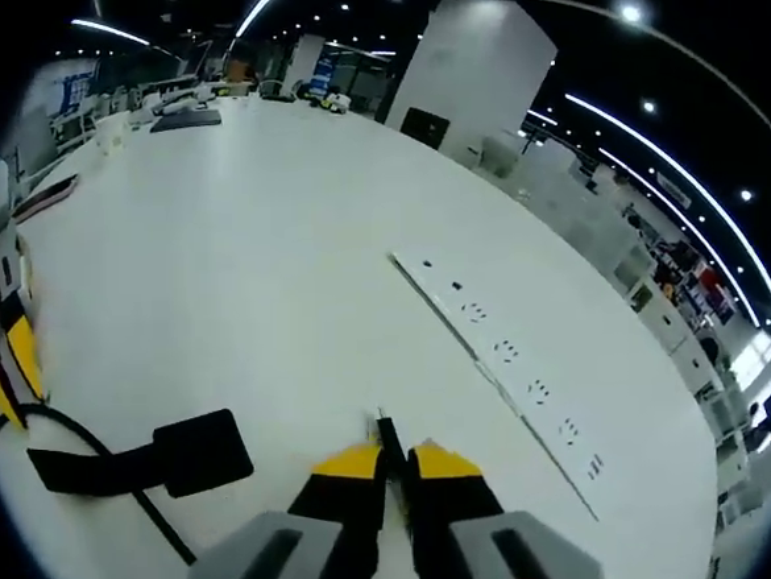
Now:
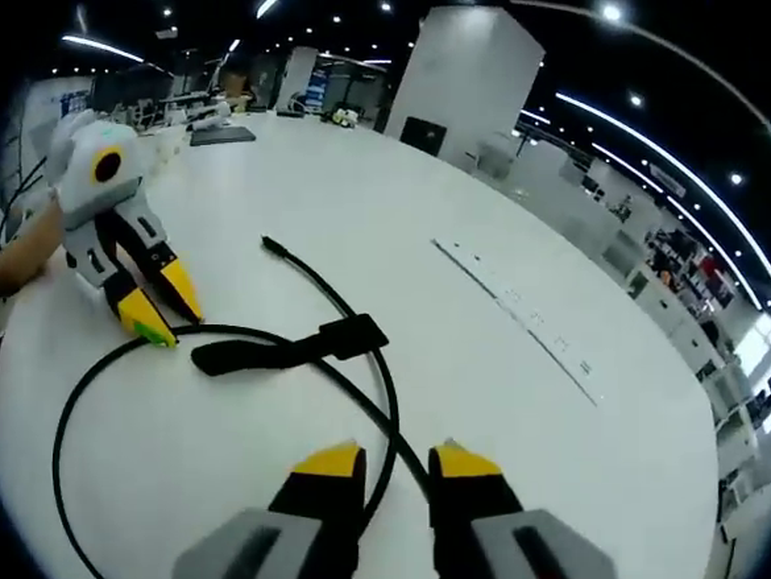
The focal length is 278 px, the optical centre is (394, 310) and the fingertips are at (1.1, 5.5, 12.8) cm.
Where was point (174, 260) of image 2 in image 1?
[21, 317]
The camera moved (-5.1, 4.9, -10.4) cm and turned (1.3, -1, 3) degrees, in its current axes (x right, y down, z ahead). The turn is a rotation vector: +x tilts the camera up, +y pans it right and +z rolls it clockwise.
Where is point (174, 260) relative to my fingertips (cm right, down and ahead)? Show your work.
Same point in image 1: (21, 317)
Lens distortion: too large to triangulate
Depth ≈ 15.4 cm
Right of the camera ≈ -16.1 cm
Down from the camera ≈ -3.7 cm
Offset = (right, down, depth) - fingertips = (-16.1, -3.7, 15.4) - (1.1, 5.5, 12.8) = (-17.2, -9.2, 2.6) cm
Between the fingers? no
